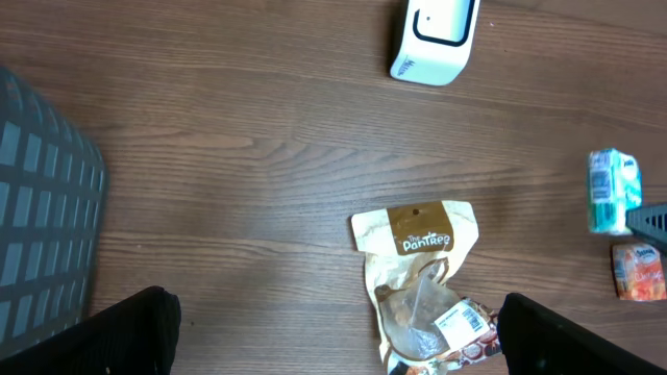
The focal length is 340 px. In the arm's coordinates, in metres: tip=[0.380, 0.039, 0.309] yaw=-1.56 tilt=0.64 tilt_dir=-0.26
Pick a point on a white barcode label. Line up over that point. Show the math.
White barcode label: at (462, 324)
Where the gripper would land: (281, 258)
Offset right in the image ≈ 0.195 m
Offset up in the image ≈ -0.067 m
Image right, in the arm's axes = (cos(yaw), sin(yaw)) = (cos(-1.56), sin(-1.56)) = (0.011, -1.000)
Image up, in the arm's axes = (-sin(yaw), cos(yaw)) = (1.000, 0.011)
Move = offset right * image right + offset up * image up = 0.195 * (0.011, -1.000) + (-0.067) * (1.000, 0.011) = (-0.065, -0.196) m
Target = tip + move = (0.380, 0.039) + (-0.065, -0.196) = (0.315, -0.157) m
Distance to move = sqrt((-0.065)^2 + (-0.196)^2) = 0.206 m
Lined up before moving (within 0.02 m)? 0.206 >= 0.02, so no
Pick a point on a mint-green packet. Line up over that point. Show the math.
Mint-green packet: at (615, 175)
Where the gripper would land: (281, 258)
Offset right in the image ≈ 0.298 m
Offset up in the image ≈ 0.084 m
Image right, in the arm's axes = (cos(yaw), sin(yaw)) = (cos(-1.56), sin(-1.56)) = (0.011, -1.000)
Image up, in the arm's axes = (-sin(yaw), cos(yaw)) = (1.000, 0.011)
Move = offset right * image right + offset up * image up = 0.298 * (0.011, -1.000) + 0.084 * (1.000, 0.011) = (0.087, -0.297) m
Target = tip + move = (0.380, 0.039) + (0.087, -0.297) = (0.467, -0.258) m
Distance to move = sqrt(0.087^2 + (-0.297)^2) = 0.309 m
Lined up before moving (within 0.02 m)? 0.309 >= 0.02, so no
